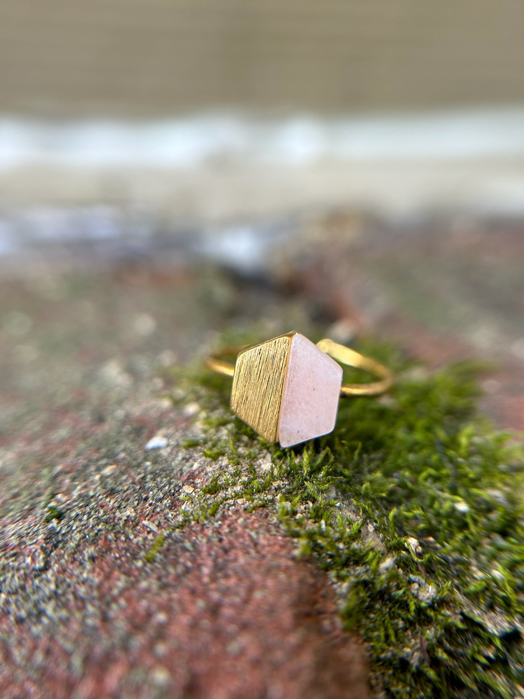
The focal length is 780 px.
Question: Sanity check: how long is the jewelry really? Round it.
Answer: 2cm

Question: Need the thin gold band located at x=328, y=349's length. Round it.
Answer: 2cm

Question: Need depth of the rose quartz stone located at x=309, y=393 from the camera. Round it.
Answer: 8cm

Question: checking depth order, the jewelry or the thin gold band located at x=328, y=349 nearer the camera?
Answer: the jewelry

